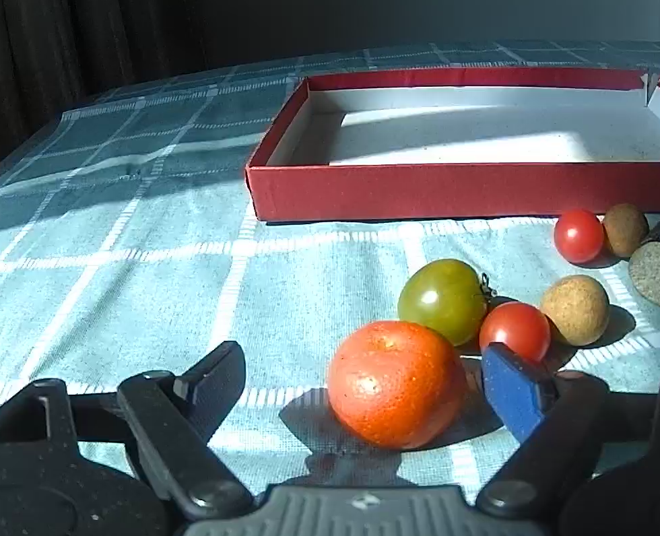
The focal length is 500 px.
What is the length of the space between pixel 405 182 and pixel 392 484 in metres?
0.157

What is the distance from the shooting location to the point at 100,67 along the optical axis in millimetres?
903

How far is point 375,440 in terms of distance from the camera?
0.482ft

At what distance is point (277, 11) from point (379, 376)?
1.244 meters

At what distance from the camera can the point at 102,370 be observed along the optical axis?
0.651 ft

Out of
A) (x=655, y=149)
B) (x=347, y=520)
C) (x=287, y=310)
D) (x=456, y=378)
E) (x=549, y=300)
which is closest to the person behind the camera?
(x=347, y=520)

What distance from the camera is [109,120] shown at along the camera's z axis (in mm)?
513

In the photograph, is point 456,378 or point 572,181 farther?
point 572,181

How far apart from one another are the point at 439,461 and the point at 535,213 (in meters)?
0.159

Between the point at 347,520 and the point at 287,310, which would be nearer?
the point at 347,520

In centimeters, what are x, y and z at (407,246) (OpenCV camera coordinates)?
(3.9, -1.1, 25.4)

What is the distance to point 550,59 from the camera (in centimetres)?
53.5

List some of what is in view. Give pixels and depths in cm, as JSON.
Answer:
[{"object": "empty red tray", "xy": [503, 198], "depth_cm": 25.2}, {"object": "big orange tomato", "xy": [395, 383], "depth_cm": 14.3}]

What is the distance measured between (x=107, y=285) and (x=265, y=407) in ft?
0.415

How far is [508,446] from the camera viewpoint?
0.488 feet

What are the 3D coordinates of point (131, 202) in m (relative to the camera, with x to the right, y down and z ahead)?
(-0.140, -0.044, 0.332)

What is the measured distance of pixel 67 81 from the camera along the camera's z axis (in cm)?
79.5

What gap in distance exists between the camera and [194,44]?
1.248 metres
